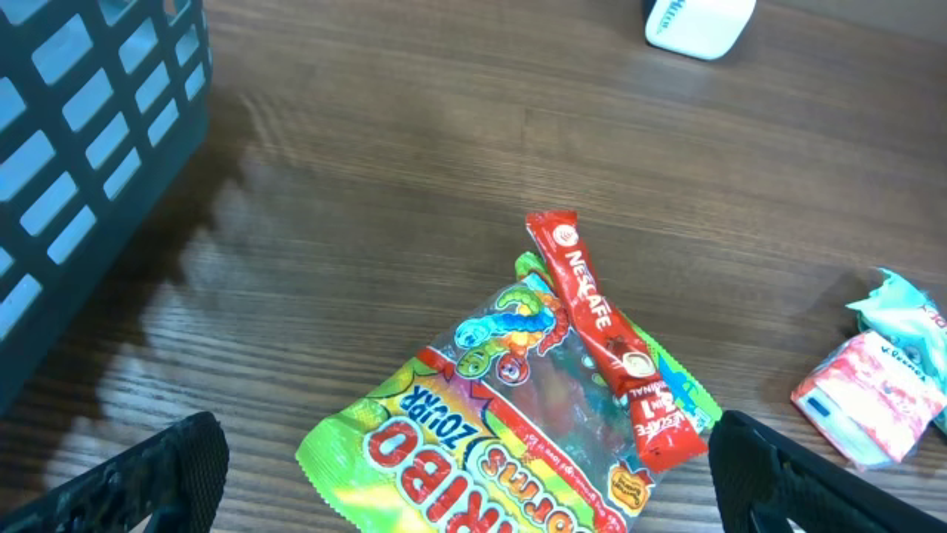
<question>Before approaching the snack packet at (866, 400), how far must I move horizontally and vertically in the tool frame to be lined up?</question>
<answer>Right by 21.8 centimeters, then down by 11.0 centimeters</answer>
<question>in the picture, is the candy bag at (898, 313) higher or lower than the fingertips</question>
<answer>Higher</answer>
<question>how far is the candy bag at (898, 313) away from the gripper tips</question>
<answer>~33.7 centimeters</answer>
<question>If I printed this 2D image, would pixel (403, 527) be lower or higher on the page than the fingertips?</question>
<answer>Lower</answer>
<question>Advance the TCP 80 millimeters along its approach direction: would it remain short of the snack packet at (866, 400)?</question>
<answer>Yes</answer>
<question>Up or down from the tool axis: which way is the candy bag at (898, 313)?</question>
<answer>Down</answer>
